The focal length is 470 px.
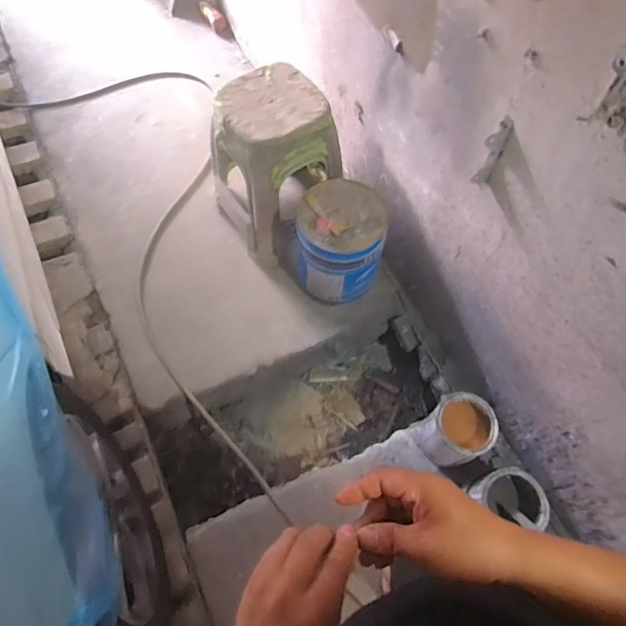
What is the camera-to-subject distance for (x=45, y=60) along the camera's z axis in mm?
2196

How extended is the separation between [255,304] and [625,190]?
113.3cm

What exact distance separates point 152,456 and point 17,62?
1.960 m

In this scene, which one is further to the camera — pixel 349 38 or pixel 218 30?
pixel 218 30

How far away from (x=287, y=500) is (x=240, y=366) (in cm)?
45.7

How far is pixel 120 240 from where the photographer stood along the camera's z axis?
1739 millimetres

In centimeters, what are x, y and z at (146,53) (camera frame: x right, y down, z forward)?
(-79.7, -124.2, 226.2)

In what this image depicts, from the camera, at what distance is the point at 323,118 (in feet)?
4.351

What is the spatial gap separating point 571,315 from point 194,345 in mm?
1104

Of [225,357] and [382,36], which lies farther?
[225,357]

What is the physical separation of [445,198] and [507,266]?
242 millimetres

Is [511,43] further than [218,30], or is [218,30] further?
[218,30]

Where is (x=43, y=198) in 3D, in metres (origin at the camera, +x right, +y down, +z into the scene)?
(-1.064, -0.450, 1.867)

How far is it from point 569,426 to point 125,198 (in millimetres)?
1667

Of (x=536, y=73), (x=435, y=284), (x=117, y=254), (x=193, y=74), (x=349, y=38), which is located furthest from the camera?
(x=193, y=74)

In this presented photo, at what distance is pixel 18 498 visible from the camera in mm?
643

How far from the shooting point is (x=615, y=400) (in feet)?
3.131

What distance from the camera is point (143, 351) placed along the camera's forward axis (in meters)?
1.559

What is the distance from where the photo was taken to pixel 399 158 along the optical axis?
52.82 inches

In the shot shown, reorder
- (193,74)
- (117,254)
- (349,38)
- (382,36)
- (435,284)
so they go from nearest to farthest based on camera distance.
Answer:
(382,36)
(349,38)
(435,284)
(117,254)
(193,74)

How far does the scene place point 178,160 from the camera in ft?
6.139

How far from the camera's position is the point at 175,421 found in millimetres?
1580

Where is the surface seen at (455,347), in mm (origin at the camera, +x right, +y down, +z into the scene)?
(470, 115, 1558)
